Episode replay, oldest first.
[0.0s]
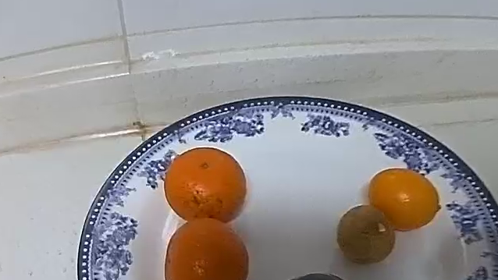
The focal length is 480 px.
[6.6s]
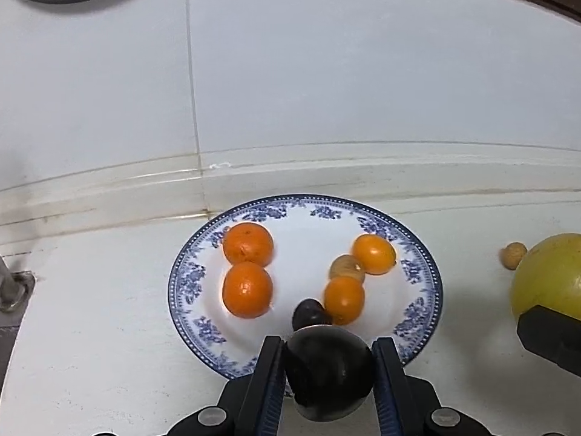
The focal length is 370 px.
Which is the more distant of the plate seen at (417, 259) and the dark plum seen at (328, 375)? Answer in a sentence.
Comparing the plate seen at (417, 259) with the dark plum seen at (328, 375), the object at greater depth is the plate.

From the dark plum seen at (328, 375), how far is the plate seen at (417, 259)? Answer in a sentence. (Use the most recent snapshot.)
The dark plum seen at (328, 375) and the plate seen at (417, 259) are 22.8 cm apart.

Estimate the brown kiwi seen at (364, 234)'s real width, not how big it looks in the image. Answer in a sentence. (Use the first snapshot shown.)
A grasp on the brown kiwi seen at (364, 234) requires a jaw opening of about 2.5 cm.

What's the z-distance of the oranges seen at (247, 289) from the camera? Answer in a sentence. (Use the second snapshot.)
The image puts the oranges seen at (247, 289) at a depth of 24.8 cm.

